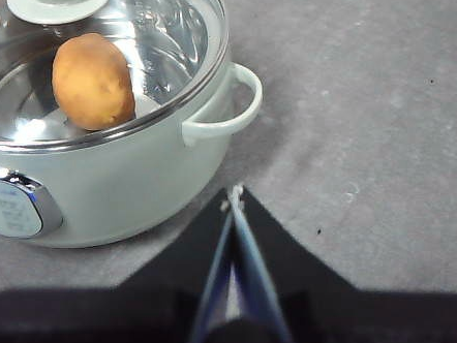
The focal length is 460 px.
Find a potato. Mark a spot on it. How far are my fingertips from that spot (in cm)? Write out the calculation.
Where the fingertips would meet: pixel (233, 198), depth ≈ 13.4 cm
Potato: pixel (93, 92), depth ≈ 36.3 cm
Forward = object depth − fingertip depth = 36.3 − 13.4 = 22.9 cm
Right of the fingertips ≈ -10.9 cm
Down from the fingertips ≈ -3.9 cm
Straight-line distance = √(forward² + right² + down²) = √(22.9² + (-10.9)² + (-3.9)²) = 25.7 cm
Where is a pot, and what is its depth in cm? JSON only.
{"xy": [22, 175], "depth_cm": 28.5}
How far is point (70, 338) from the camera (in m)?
0.052
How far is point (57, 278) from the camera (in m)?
0.356
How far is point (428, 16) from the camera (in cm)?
60.4
